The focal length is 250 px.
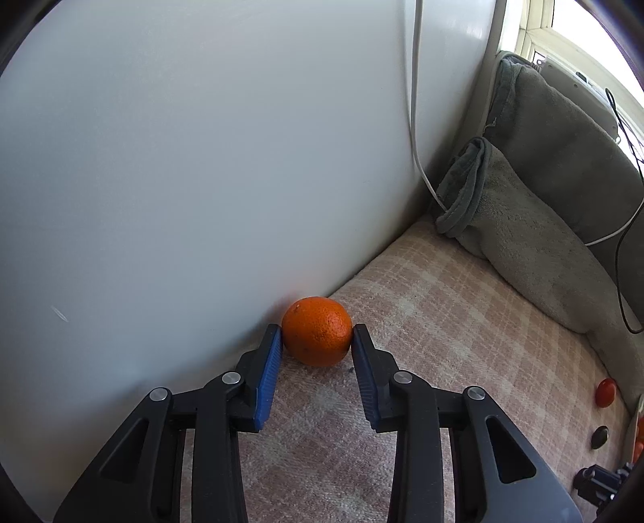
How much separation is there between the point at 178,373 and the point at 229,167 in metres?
0.08

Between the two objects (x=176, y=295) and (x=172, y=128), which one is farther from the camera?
(x=176, y=295)

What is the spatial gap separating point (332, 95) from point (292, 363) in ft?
0.40

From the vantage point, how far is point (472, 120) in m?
0.18

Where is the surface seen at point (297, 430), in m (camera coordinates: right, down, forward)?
(-0.009, 0.076, 0.097)

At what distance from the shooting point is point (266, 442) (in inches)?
3.55

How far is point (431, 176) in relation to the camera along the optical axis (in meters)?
0.19

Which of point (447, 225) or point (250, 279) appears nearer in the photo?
point (250, 279)

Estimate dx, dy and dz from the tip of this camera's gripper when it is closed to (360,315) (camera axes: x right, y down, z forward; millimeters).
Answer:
(27, -6, 17)

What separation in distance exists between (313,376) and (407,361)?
5.5cm

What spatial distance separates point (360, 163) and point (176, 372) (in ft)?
0.38

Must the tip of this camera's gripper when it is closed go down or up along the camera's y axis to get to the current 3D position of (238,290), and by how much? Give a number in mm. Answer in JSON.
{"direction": "up", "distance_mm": 26}

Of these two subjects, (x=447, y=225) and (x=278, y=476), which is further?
(x=447, y=225)

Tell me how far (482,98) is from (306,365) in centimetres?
28.4

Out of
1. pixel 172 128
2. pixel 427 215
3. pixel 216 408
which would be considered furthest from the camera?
pixel 427 215

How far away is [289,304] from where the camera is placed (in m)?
0.13

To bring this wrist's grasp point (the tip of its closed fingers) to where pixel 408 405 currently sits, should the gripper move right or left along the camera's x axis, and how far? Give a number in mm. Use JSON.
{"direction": "right", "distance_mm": 27}

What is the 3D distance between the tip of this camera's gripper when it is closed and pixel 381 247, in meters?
0.10

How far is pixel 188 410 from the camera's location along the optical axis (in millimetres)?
62

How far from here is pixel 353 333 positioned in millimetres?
112

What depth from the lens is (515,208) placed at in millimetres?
164

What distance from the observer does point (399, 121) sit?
0.10 metres

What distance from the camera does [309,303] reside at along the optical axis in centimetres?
11.5

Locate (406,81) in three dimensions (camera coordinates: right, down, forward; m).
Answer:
(0.040, -0.083, 0.081)

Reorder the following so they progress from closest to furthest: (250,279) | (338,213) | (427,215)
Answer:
(250,279) < (338,213) < (427,215)

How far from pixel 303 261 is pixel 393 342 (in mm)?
74

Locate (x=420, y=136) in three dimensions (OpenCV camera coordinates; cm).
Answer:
(6.4, -8.1, 13.0)
